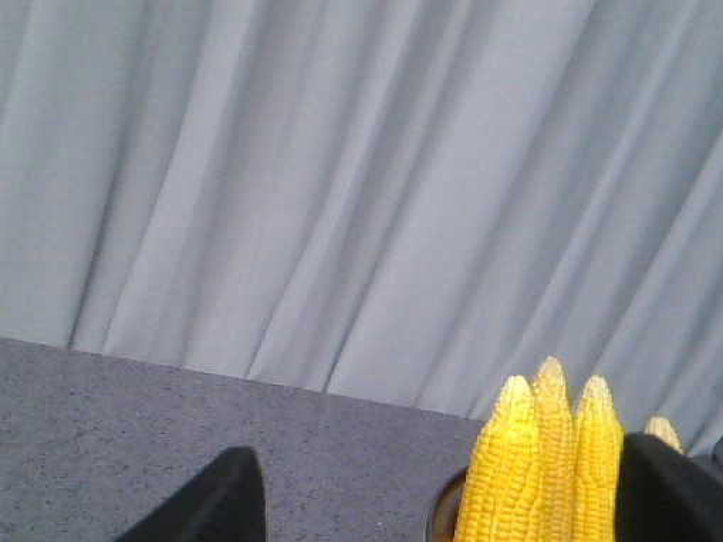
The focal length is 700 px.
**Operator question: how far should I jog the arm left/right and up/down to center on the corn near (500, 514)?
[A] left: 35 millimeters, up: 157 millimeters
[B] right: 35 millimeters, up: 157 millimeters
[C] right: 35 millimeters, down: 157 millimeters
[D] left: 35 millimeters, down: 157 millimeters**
C

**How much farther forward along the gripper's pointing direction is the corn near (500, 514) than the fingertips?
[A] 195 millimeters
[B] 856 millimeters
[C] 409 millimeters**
A

